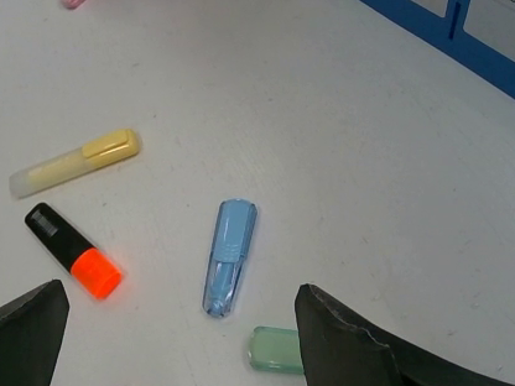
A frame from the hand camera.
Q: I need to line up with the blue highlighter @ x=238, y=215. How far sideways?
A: right: 3.2cm
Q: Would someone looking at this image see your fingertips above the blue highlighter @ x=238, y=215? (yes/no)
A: no
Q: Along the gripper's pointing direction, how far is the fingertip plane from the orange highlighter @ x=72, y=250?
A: about 14.5cm
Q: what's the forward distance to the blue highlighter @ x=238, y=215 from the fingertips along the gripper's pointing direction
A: about 15.0cm
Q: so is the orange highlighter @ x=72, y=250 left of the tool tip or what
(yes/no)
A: yes
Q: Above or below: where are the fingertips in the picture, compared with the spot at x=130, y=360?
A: above
